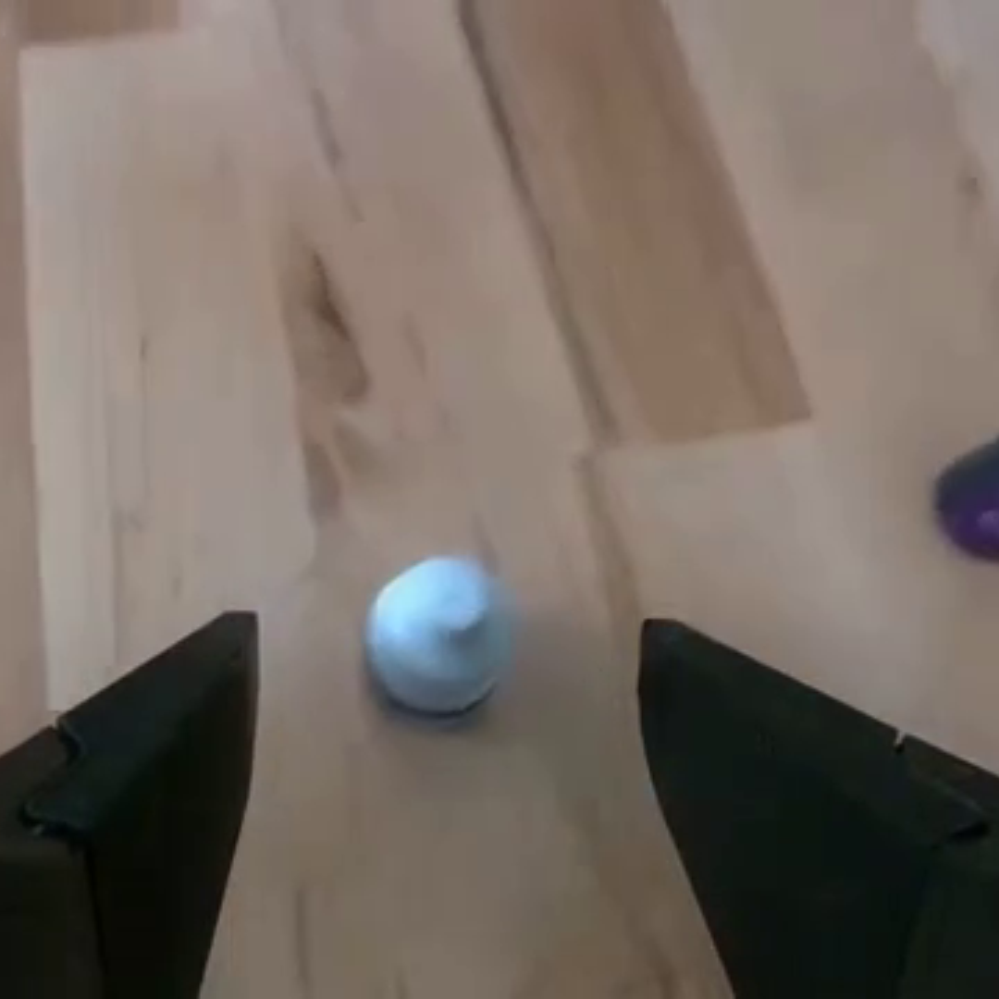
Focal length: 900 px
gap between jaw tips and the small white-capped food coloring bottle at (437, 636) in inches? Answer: Approx. 0.3 inches.
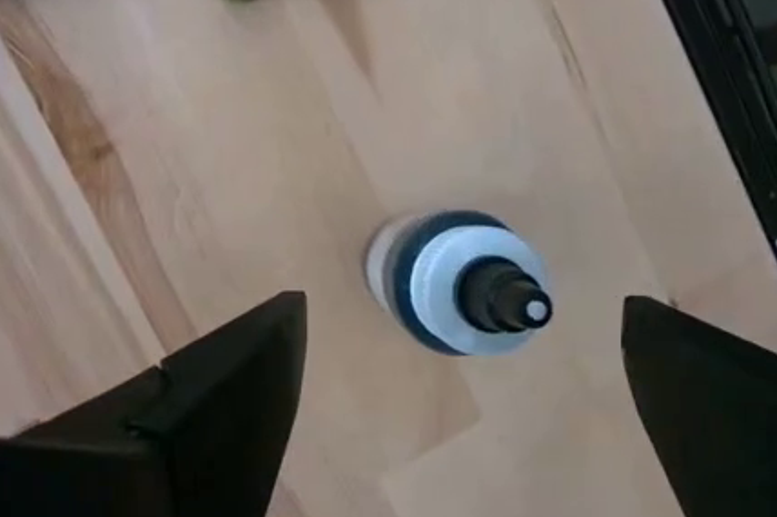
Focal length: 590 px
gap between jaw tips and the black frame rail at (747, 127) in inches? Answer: Approx. 7.0 inches.
